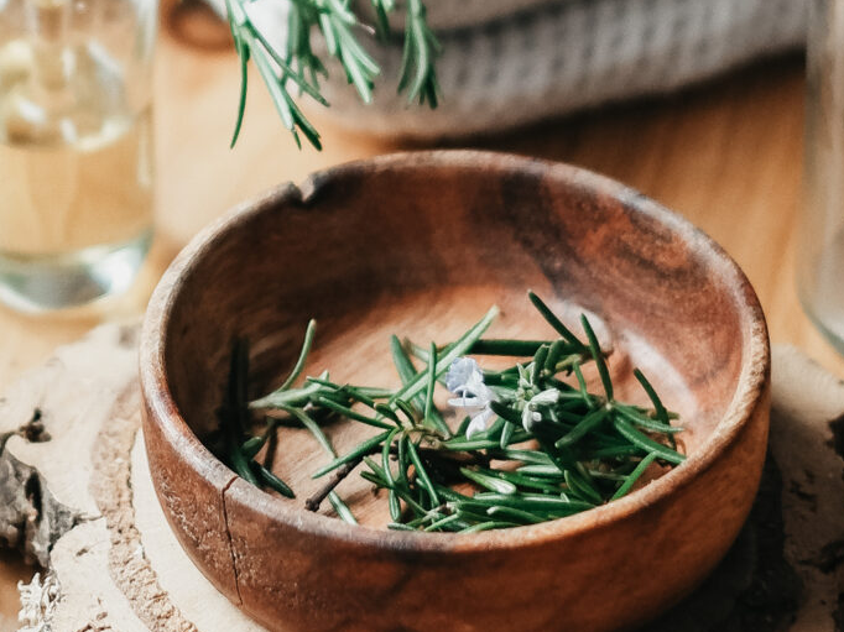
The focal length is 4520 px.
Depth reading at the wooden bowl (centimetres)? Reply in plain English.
In this image, the depth of the wooden bowl is roughly 77.7 centimeters.
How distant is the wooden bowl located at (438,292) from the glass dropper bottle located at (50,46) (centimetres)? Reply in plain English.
From the glass dropper bottle located at (50,46) to the wooden bowl located at (438,292) it is 8.9 centimeters.
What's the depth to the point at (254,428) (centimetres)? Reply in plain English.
The distance between the camera and the point at (254,428) comes out to 75.2 centimeters.
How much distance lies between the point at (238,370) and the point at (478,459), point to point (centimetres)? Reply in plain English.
As the crow flies, the point at (238,370) to the point at (478,459) is 4.4 centimeters.
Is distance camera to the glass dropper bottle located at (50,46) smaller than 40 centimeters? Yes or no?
No.
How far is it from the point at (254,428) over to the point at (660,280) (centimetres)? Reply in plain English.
The real-world distance between the point at (254,428) and the point at (660,280) is approximately 7.2 centimeters.
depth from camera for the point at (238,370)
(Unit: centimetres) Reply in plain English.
Seen from the camera, the point at (238,370) lies at a depth of 75.4 centimeters.
